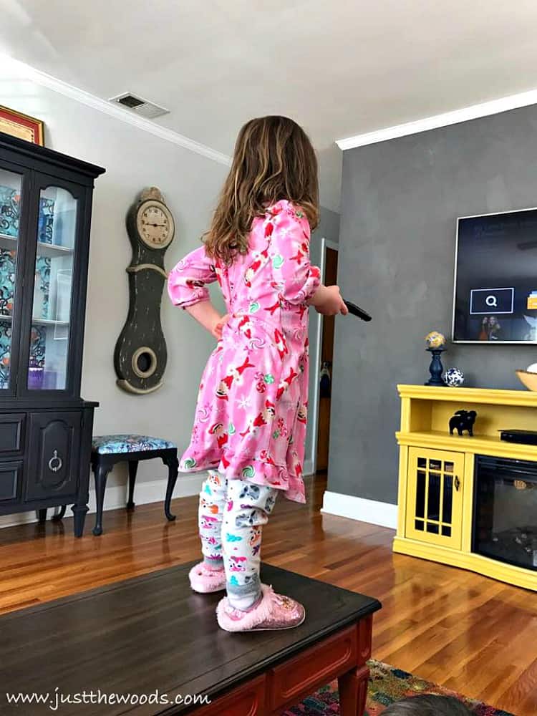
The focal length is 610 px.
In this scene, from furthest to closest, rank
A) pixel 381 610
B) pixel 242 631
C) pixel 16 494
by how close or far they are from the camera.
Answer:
1. pixel 16 494
2. pixel 381 610
3. pixel 242 631

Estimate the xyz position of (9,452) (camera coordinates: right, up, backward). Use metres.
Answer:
(-1.22, -0.45, -2.86)

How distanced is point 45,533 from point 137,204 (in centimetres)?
205

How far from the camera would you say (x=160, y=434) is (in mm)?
4145

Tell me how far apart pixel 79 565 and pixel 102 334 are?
5.07 feet

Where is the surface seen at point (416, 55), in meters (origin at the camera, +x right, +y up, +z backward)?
(0.73, 1.50, -3.01)

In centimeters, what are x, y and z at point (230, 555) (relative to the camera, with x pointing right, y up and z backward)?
(-8, -42, -128)

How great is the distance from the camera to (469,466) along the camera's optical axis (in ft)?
9.70

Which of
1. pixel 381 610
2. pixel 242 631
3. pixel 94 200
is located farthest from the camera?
pixel 94 200

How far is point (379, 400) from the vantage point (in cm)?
386

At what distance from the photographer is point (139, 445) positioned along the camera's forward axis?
3.38 meters

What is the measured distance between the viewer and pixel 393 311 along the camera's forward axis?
3838 millimetres

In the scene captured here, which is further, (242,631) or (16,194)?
(16,194)

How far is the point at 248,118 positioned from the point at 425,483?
248cm

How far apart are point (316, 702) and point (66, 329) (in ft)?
7.25

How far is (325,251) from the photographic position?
554 centimetres

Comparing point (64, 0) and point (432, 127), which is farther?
point (432, 127)

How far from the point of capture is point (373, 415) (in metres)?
3.88

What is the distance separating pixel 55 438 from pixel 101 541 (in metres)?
0.57

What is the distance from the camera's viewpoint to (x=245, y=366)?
1.31m

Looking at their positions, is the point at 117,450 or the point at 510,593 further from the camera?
the point at 117,450

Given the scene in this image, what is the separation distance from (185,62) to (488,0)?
1498mm

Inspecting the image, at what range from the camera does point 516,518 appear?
278 centimetres
